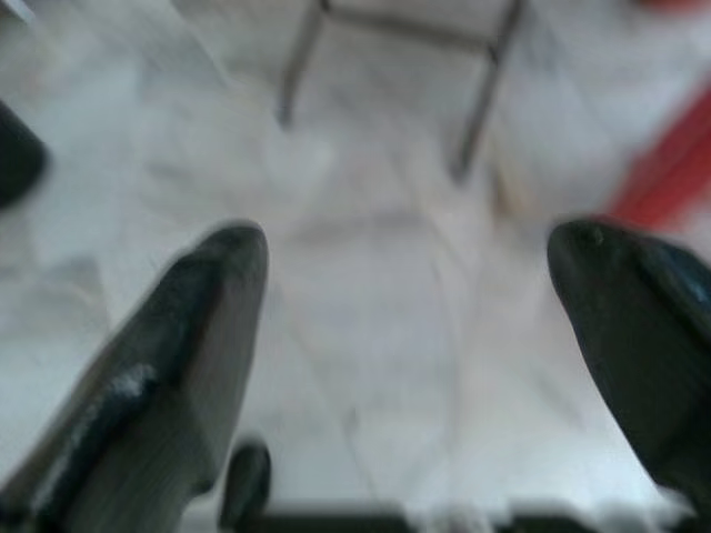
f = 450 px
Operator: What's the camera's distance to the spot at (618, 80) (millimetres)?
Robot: About 914 millimeters.
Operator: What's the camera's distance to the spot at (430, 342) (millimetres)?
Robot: About 775 millimeters.
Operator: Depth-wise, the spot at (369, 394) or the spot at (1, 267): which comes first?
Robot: The spot at (369, 394).
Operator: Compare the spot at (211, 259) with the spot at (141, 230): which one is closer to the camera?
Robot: The spot at (211, 259).
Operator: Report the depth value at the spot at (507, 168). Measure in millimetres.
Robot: About 882 millimeters.
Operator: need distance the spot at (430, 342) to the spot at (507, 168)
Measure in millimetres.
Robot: About 385 millimeters.
